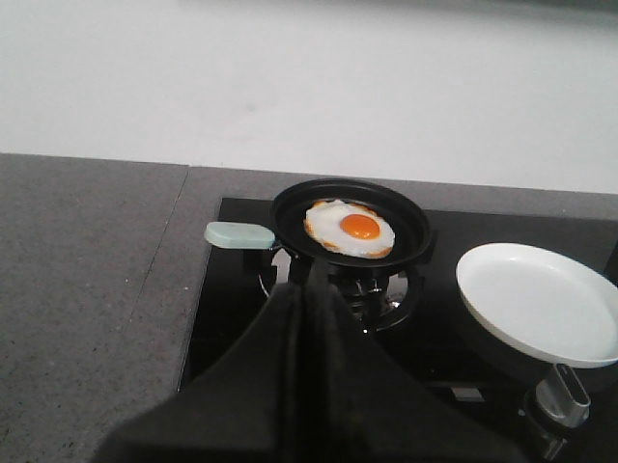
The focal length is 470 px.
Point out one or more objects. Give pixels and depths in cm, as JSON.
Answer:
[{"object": "shallow black frying pan", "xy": [289, 214], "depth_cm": 49.6}, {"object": "plate", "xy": [537, 301], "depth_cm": 52.1}, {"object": "fried egg", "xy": [349, 230], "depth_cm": 47.7}, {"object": "pale green handle", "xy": [238, 234], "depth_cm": 39.1}]

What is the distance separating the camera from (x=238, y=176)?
2.379 ft

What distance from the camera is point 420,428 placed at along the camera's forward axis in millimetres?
61

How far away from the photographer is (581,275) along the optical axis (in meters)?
0.554

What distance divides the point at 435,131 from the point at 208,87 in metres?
0.346

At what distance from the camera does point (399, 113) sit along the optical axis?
70.8 centimetres

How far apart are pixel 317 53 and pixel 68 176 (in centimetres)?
38.9

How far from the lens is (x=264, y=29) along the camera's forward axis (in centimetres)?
63.6

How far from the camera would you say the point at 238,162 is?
73.9 centimetres

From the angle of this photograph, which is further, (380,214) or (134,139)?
(134,139)

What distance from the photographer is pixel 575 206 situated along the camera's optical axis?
74.5 centimetres

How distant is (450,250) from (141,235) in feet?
1.249

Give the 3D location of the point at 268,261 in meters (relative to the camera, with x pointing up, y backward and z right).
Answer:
(-0.055, -0.501, -0.043)

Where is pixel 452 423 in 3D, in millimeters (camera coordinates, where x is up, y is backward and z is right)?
(-29, -64, 19)

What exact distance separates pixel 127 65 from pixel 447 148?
1.586 feet

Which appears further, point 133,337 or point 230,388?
point 133,337

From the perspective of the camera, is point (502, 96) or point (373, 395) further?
point (502, 96)

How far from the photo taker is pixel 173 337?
43.7cm
